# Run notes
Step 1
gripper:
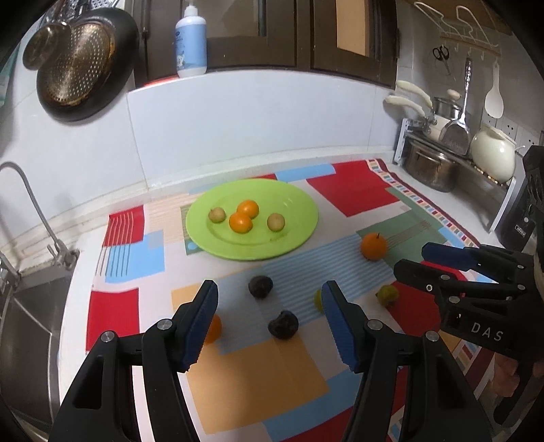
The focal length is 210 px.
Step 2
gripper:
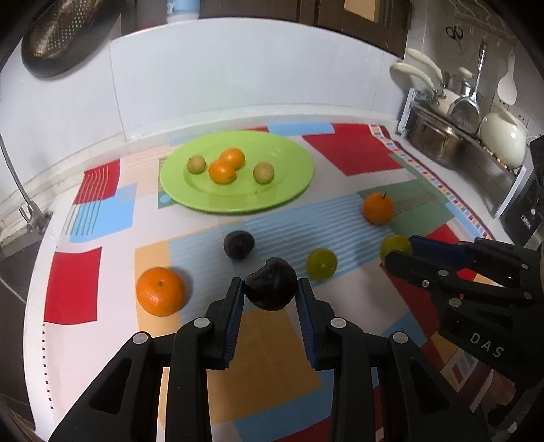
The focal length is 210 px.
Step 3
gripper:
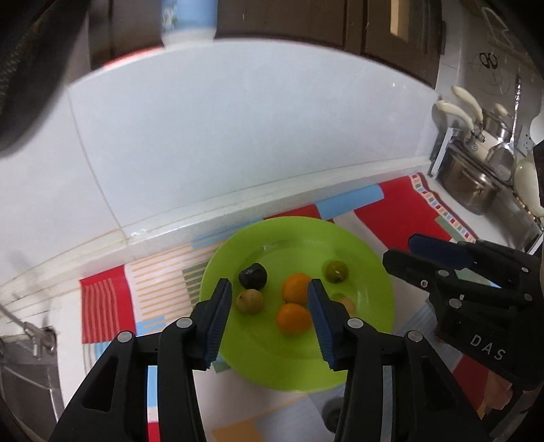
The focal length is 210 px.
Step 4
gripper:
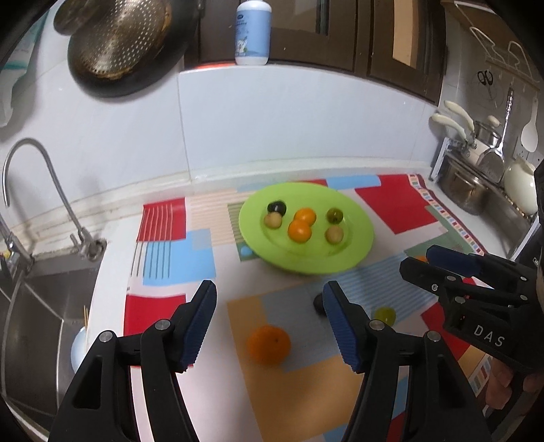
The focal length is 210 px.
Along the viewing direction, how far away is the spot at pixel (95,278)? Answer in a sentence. From the viewpoint of this photo, the spot at pixel (95,278) is 257 mm away.
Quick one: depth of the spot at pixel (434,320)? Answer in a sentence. The spot at pixel (434,320) appears at a camera distance of 207 mm.
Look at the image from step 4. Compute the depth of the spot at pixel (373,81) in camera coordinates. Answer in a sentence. The spot at pixel (373,81) sits 369 mm from the camera.
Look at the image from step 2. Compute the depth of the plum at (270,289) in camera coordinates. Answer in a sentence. Along the camera's viewing axis, the plum at (270,289) is 106 mm out.
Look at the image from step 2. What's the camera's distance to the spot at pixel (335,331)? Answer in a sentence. The depth of the spot at pixel (335,331) is 72 mm.
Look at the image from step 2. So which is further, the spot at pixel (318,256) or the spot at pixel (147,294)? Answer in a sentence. Of the pair the spot at pixel (318,256) and the spot at pixel (147,294), the one farther out is the spot at pixel (318,256).
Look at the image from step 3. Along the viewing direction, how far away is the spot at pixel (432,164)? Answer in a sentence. The range from the camera to the spot at pixel (432,164) is 438 mm.
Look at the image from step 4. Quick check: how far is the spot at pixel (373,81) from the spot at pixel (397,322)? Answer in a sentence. In the real scene, the spot at pixel (373,81) and the spot at pixel (397,322) are separated by 519 mm, point to point.
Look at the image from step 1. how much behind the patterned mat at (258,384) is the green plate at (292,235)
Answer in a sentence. Compared with the patterned mat at (258,384), the green plate at (292,235) is farther from the lens by 146 mm.
